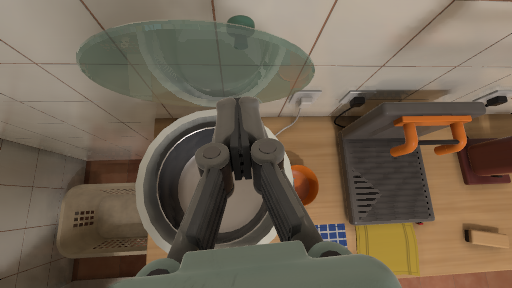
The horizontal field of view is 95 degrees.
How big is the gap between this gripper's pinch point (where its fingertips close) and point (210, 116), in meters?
0.408

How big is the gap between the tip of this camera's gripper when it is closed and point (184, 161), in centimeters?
55.4

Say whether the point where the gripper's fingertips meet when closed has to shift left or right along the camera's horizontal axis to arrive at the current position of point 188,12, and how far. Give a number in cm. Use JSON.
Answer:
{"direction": "left", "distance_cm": 10.3}

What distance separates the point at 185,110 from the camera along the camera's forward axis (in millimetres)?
808

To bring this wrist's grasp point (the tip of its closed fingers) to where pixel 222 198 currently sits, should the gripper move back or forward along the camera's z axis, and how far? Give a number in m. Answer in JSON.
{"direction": "back", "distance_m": 0.035}

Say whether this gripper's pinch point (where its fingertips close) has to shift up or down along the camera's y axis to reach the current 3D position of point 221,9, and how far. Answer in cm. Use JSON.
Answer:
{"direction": "up", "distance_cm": 21.3}

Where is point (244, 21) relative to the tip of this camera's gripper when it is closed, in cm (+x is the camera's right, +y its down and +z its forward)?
(-0.3, -11.9, 11.0)

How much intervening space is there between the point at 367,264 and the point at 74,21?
0.537m

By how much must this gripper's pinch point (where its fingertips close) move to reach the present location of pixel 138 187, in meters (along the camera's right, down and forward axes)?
(-0.231, 0.099, 0.343)

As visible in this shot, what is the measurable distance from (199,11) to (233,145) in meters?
0.370

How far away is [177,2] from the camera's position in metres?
0.370

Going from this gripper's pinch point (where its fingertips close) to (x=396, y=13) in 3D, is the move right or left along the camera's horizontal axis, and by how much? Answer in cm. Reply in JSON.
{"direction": "right", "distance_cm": 25.7}

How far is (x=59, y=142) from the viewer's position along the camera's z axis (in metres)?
1.138

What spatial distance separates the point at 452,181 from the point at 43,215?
1.939 m

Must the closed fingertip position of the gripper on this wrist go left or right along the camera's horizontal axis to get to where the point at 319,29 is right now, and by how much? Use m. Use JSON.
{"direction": "right", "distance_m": 0.130}

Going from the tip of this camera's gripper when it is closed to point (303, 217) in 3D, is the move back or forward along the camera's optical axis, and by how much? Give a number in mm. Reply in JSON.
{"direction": "back", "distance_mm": 57}

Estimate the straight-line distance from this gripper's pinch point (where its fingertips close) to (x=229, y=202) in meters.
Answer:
0.571

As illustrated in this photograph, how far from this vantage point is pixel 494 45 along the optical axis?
51.7 centimetres

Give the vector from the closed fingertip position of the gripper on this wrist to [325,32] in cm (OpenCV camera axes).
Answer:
(14.4, -20.6, 31.7)

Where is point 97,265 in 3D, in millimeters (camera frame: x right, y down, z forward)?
(-1004, 769, 1480)
